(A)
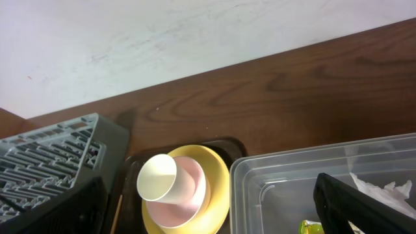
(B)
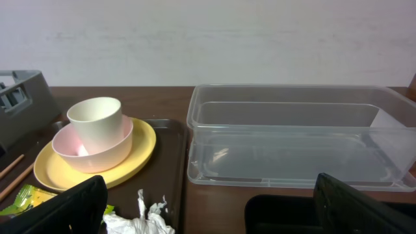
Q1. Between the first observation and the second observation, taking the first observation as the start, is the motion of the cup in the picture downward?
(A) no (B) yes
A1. (A)

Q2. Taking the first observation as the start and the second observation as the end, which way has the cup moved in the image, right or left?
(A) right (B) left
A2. (B)

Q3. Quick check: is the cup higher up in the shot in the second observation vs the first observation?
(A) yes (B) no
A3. (A)

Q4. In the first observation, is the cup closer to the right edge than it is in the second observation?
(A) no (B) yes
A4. (B)

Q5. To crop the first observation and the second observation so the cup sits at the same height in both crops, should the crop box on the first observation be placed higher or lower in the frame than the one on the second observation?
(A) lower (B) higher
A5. (A)

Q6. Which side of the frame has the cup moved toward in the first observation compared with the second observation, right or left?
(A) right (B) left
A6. (A)

